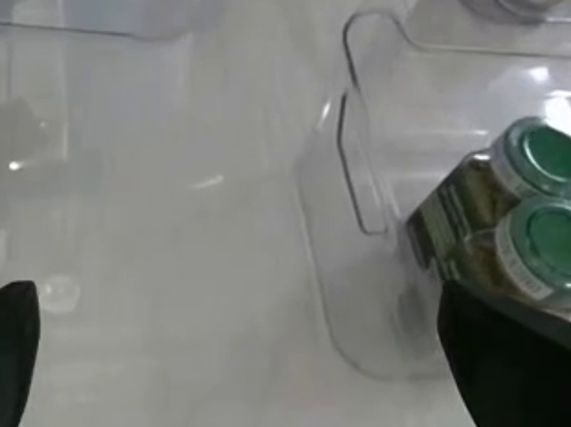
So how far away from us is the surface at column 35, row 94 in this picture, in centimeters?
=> The range from the camera to the surface at column 35, row 94 is 35.1 centimeters.
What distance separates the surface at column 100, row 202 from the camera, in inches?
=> The surface at column 100, row 202 sits 12.8 inches from the camera.
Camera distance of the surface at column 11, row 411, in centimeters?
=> The depth of the surface at column 11, row 411 is 8.8 centimeters.
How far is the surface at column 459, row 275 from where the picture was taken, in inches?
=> The range from the camera to the surface at column 459, row 275 is 11.3 inches.
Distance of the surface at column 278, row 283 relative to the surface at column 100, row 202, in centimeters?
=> Measured in 3D, the distance from the surface at column 100, row 202 to the surface at column 278, row 283 is 10.9 centimeters.
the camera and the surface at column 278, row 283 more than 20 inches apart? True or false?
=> False.
